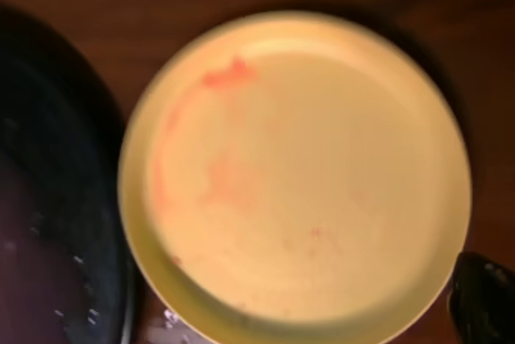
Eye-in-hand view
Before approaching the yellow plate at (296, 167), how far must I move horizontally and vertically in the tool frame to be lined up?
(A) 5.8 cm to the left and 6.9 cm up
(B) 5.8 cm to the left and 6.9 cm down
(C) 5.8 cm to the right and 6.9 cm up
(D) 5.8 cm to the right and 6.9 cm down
(D)
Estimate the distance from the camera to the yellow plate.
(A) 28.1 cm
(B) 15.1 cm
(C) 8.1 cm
(A)
